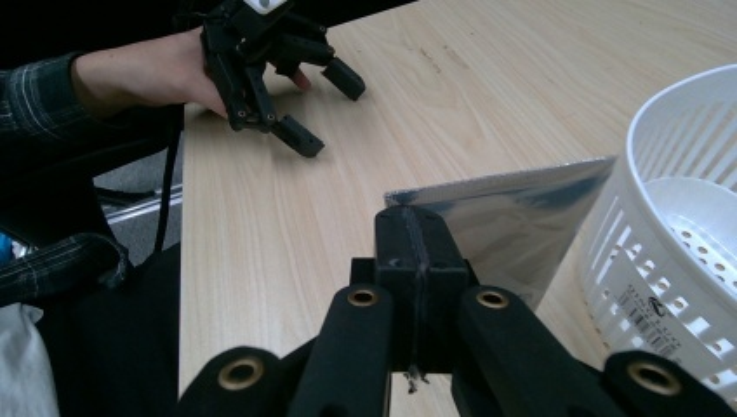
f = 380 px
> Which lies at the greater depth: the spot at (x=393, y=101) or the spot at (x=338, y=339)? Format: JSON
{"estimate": "spot at (x=393, y=101)"}
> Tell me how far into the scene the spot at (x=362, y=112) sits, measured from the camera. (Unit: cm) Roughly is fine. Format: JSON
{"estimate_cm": 36}
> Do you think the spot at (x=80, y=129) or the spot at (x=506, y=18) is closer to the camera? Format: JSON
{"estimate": "spot at (x=80, y=129)"}
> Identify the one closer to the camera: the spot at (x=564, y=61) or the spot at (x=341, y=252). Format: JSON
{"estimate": "spot at (x=341, y=252)"}
